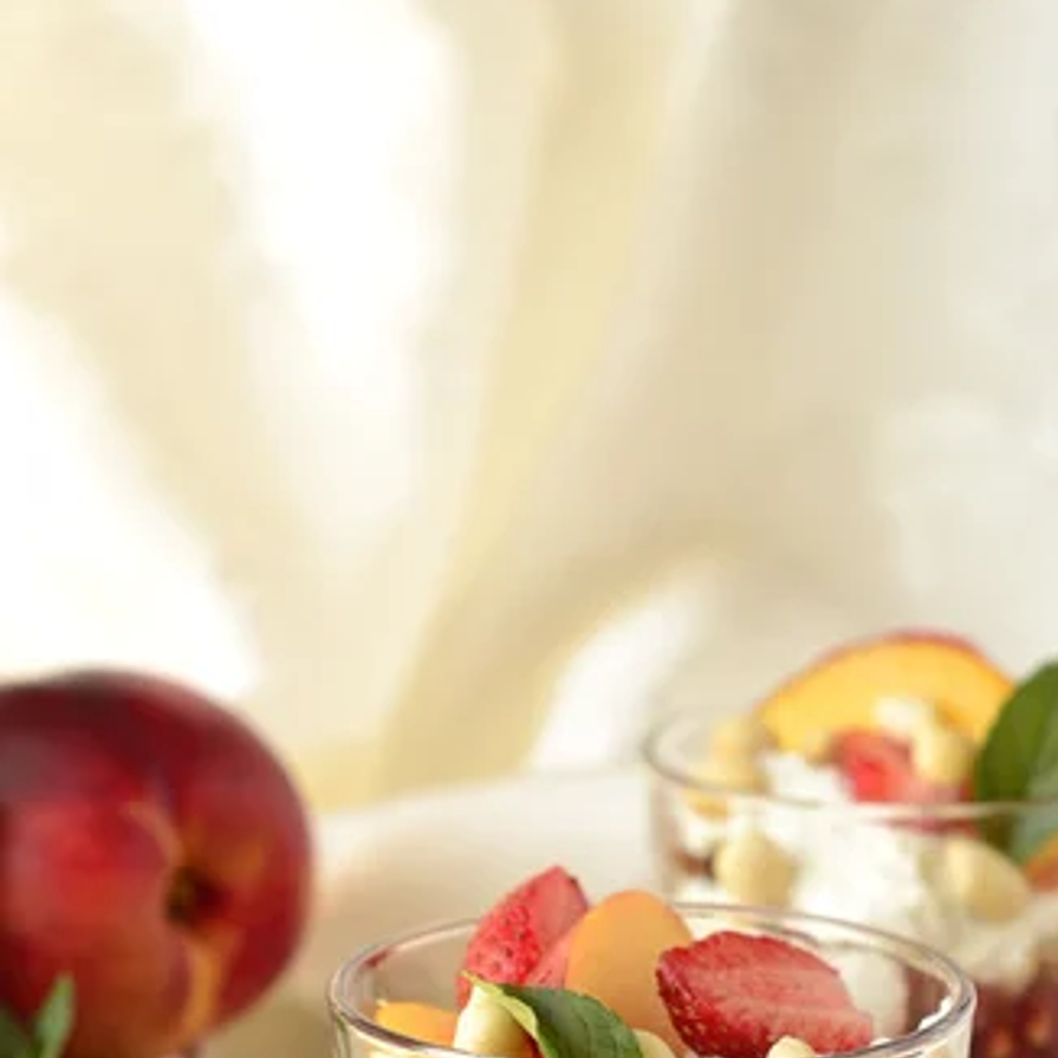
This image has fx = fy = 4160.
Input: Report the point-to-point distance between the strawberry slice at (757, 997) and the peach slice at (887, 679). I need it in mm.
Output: 158 millimeters
